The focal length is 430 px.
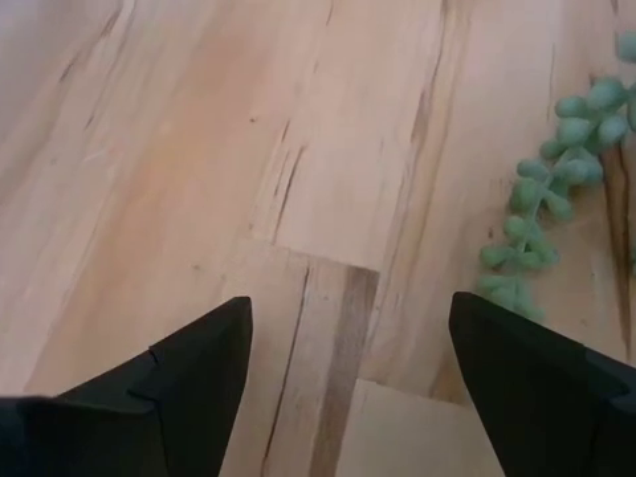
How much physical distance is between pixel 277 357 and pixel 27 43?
0.161 meters

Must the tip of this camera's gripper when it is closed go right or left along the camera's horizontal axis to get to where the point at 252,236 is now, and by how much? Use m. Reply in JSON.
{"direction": "left", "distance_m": 0.030}

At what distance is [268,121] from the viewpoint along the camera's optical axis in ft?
0.492

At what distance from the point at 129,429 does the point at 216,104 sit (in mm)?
126

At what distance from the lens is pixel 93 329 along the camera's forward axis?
122 mm

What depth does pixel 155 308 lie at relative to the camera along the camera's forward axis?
0.124 metres

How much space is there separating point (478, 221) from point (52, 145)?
0.146 m

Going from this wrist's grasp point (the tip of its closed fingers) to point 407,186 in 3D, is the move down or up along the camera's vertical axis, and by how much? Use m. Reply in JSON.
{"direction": "up", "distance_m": 0.037}

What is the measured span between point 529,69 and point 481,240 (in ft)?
0.239

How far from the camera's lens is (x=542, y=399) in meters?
0.070

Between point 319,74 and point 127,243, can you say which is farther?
point 319,74

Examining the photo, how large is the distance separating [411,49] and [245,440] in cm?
14.4

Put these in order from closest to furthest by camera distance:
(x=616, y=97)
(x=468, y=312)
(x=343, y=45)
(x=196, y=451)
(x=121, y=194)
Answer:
1. (x=196, y=451)
2. (x=468, y=312)
3. (x=616, y=97)
4. (x=121, y=194)
5. (x=343, y=45)

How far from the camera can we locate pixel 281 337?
4.70 inches

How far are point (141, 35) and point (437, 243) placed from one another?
5.50 inches

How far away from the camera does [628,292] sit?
12.1cm

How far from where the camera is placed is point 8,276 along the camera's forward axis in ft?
0.425

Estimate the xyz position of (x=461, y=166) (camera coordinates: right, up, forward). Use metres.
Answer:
(0.047, 0.024, 0.140)

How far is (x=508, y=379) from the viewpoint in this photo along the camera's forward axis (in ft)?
0.263

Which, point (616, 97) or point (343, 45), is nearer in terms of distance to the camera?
point (616, 97)

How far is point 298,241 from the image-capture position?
0.131 m

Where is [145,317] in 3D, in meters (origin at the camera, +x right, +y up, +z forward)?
(-0.050, -0.023, 0.123)

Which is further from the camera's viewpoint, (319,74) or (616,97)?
(319,74)

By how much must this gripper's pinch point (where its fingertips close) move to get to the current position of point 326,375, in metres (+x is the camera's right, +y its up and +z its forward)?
(-0.007, -0.017, 0.005)

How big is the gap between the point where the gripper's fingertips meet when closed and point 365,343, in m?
0.013

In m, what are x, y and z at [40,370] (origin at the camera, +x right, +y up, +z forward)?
(-0.077, -0.037, 0.118)

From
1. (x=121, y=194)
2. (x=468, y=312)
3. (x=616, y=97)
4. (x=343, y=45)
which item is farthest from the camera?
(x=343, y=45)
